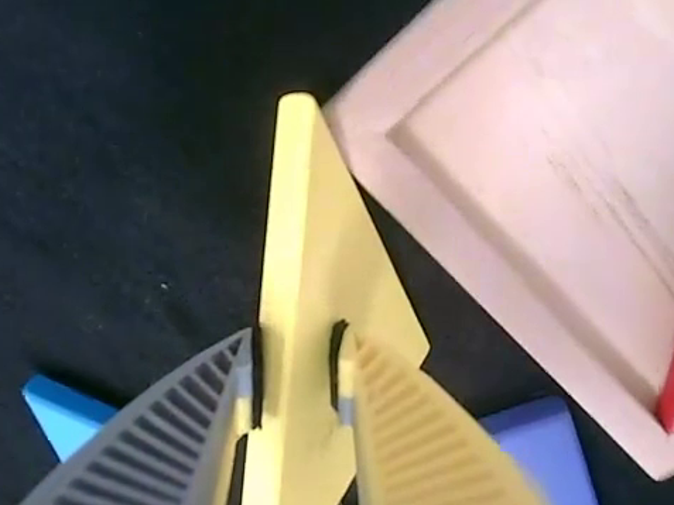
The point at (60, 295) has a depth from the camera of 4.4 inches.
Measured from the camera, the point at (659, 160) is 4.1 inches away.
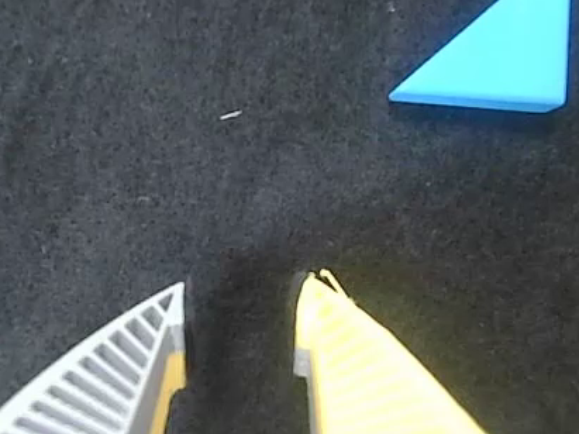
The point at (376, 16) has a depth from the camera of 5.4 inches.
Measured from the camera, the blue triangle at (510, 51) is 5.2 inches away.
